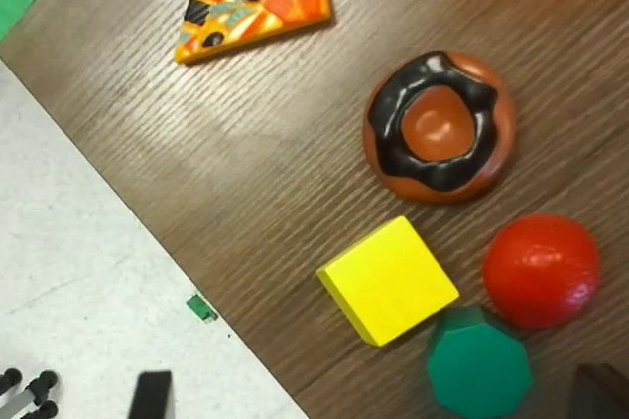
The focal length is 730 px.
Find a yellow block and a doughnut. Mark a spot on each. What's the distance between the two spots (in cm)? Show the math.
Yellow block: pixel (389, 283), depth ~ 29.7 cm
Doughnut: pixel (438, 126), depth ~ 28.3 cm
Offset in the image plane ~ 6.2 cm
Depth offset = 29.7 - 28.3 = 1.4 cm
Distance = sqrt(offset in the image plane**2 + depth offset**2) = sqrt(6.2**2 + 1.4**2) = 6.4 cm
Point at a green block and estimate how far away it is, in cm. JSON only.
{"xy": [479, 368], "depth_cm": 28.3}
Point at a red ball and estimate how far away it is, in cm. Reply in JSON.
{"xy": [544, 270], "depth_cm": 27.4}
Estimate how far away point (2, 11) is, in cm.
34.6
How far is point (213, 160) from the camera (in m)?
0.331
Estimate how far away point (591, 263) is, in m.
0.272
